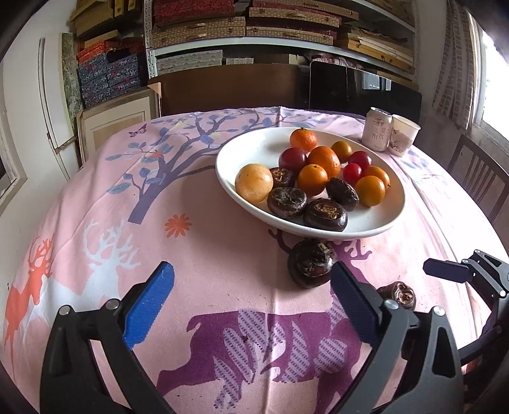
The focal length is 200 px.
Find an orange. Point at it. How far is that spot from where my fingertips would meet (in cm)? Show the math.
Where the fingertips would meet: at (251, 260), depth: about 13.1 cm
Orange: at (311, 180), depth: about 20.5 cm
Forward = object depth - fingertip depth = 20.5 - 13.1 = 7.4 cm
Right of the fingertips: about 6.6 cm
Down from the fingertips: about -6.7 cm
Straight-line distance = sqrt(forward^2 + right^2 + down^2) = sqrt(7.4^2 + 6.6^2 + (-6.7)^2) = 12.0 cm
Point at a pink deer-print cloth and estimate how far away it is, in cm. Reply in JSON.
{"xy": [237, 339], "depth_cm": 12.1}
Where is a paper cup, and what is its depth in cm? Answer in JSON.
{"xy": [405, 130], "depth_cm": 29.4}
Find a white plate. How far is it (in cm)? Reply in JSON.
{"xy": [262, 146], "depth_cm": 30.6}
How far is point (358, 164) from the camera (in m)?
0.247
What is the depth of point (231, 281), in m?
0.157
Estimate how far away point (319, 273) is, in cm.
13.9
